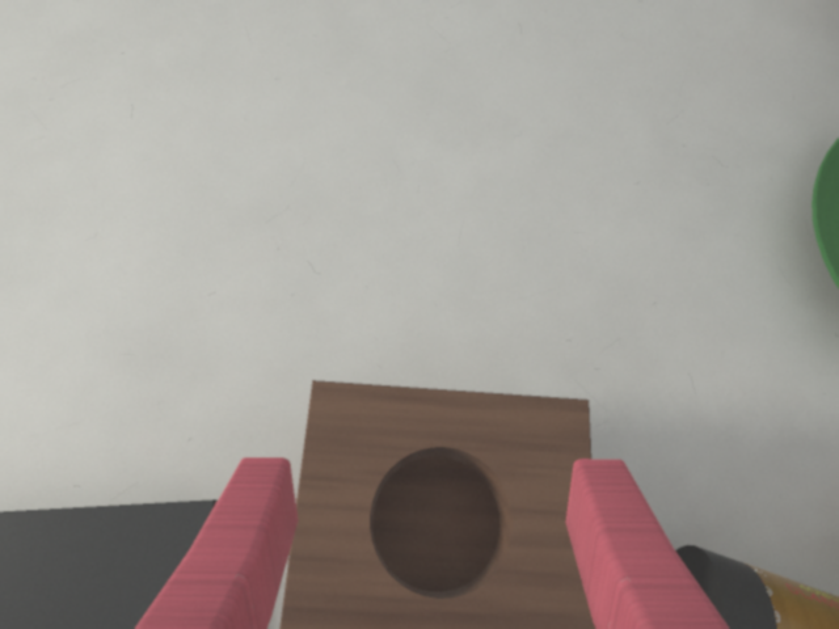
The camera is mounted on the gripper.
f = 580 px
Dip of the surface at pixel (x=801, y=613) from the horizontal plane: 38°
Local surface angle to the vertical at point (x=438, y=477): 90°
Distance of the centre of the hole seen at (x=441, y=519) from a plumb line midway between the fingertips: 7 mm
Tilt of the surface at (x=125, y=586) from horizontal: 0°
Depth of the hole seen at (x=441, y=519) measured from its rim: 22 mm
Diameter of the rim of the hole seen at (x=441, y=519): 40 mm
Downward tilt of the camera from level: 69°
